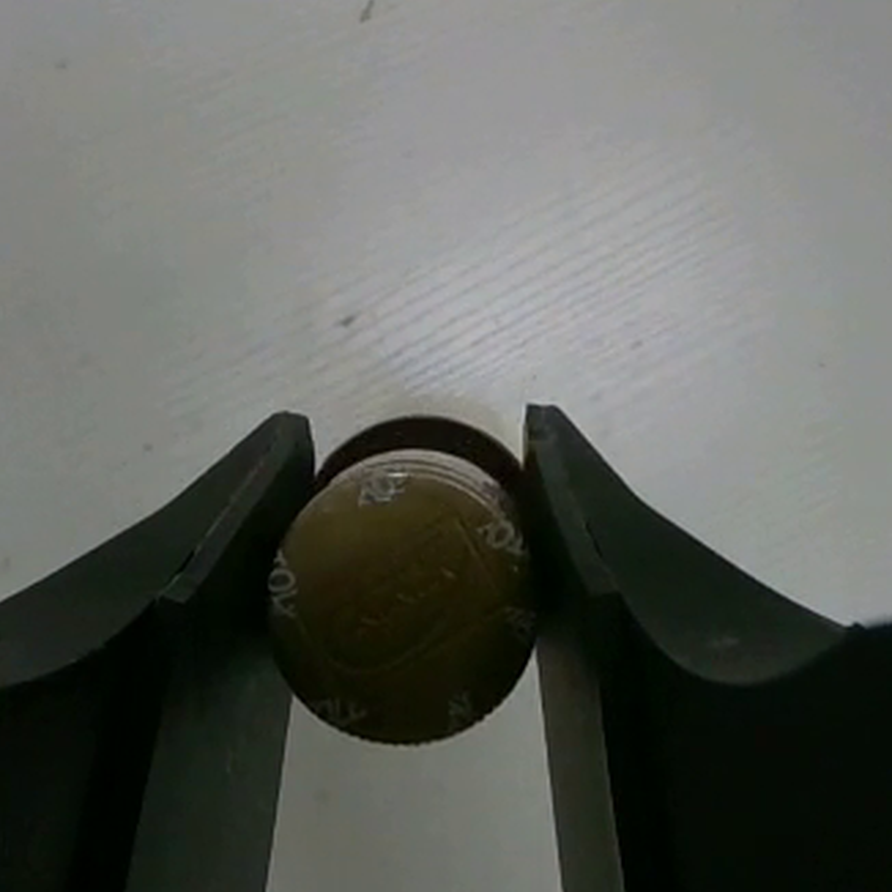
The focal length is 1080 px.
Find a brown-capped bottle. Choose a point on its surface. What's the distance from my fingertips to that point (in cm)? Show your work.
Where the fingertips would meet: at (417, 437), depth ≈ 14.9 cm
Brown-capped bottle: at (403, 595), depth ≈ 10.2 cm
Ahead = object depth - fingertip depth = 10.2 - 14.9 = -4.7 cm
Right of the fingertips ≈ 0.0 cm
Down from the fingertips ≈ 0.9 cm
Straight-line distance = sqrt(ahead^2 + right^2 + down^2) = sqrt((-4.7)^2 + 0.0^2 + 0.9^2) = 4.8 cm
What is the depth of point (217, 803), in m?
0.092
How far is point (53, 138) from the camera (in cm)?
29.6
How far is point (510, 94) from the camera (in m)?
0.306
